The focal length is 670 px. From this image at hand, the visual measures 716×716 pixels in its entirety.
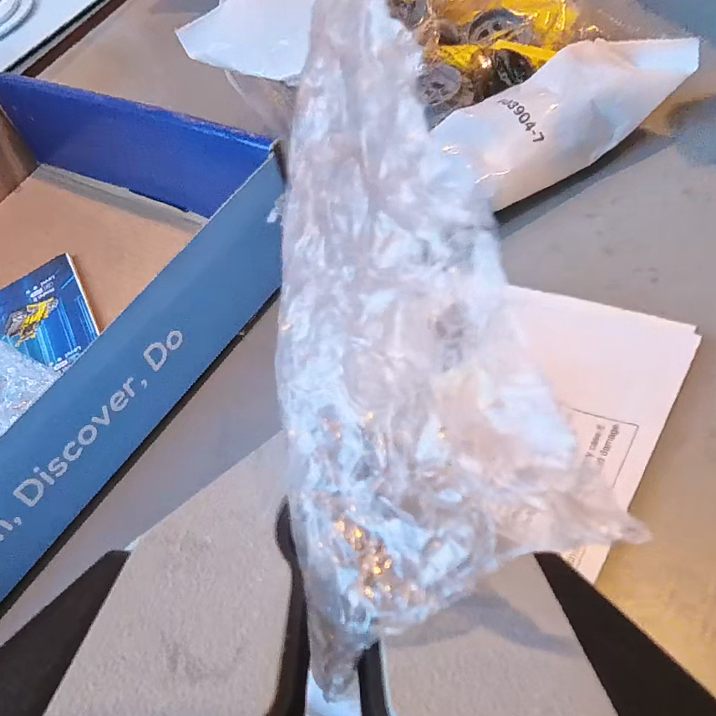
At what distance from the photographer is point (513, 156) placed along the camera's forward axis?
0.31m

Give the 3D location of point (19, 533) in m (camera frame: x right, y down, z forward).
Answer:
(-0.130, 0.069, 0.246)

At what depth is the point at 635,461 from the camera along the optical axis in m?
0.23

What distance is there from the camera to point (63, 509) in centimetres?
26.0

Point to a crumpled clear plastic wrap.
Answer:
(390,312)

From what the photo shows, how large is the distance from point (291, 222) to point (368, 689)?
6.8 cm

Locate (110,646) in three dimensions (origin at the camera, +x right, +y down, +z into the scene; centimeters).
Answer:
(-3.0, 3.5, 7.4)

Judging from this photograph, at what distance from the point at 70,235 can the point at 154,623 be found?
0.36 metres

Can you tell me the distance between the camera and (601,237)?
1.011 ft

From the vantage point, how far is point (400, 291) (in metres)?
0.09

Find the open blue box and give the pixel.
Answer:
[22, 468]

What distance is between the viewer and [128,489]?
0.906ft

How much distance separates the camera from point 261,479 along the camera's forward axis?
10.8cm

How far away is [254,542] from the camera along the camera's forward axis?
0.305ft
